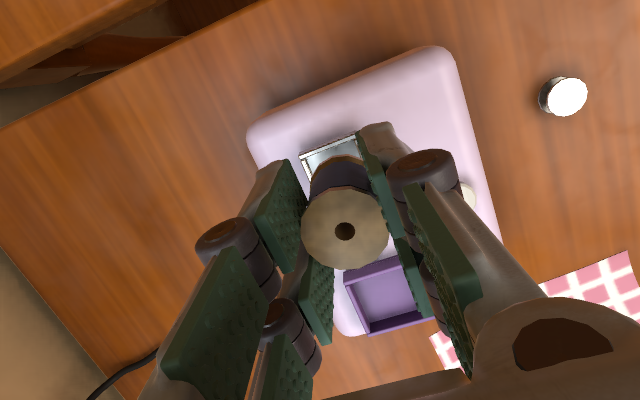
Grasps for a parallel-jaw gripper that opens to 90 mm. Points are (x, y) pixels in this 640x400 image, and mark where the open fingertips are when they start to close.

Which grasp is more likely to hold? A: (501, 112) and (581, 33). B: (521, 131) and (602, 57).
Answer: B

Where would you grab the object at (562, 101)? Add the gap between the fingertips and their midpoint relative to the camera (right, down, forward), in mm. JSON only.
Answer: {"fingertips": [[544, 130], [575, 57]], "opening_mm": 44, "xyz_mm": [147, -64, 224]}

